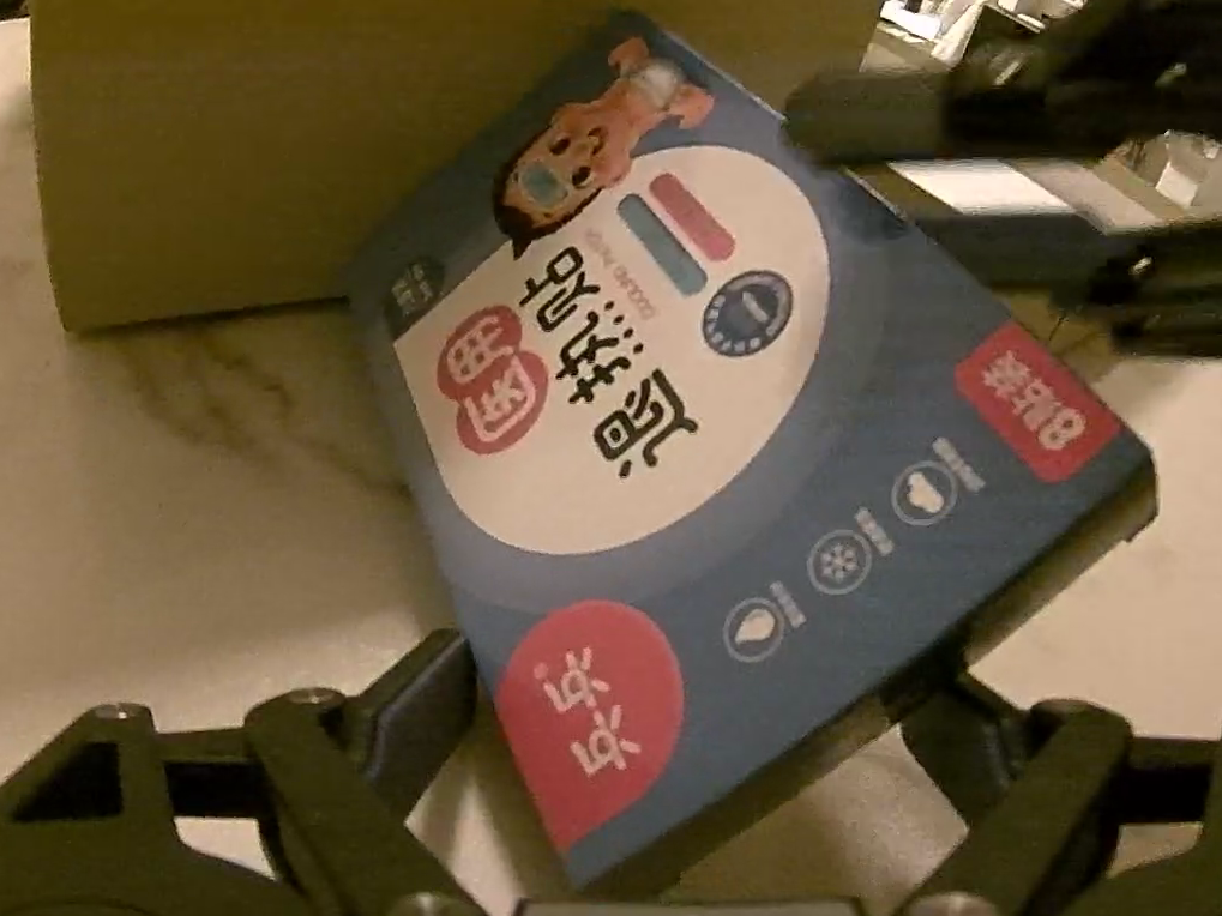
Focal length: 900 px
To get to the blue box near (x=746, y=428), does the cardboard box near (x=398, y=92) need to travel up or down in the frame? down
With the gripper fingers opening to 0.17 m, is the blue box near (x=746, y=428) narrow enough to fit between them? True or false? True
Answer right or left: where is the cardboard box near (x=398, y=92) relative to the blue box near (x=746, y=428) in the photo? left
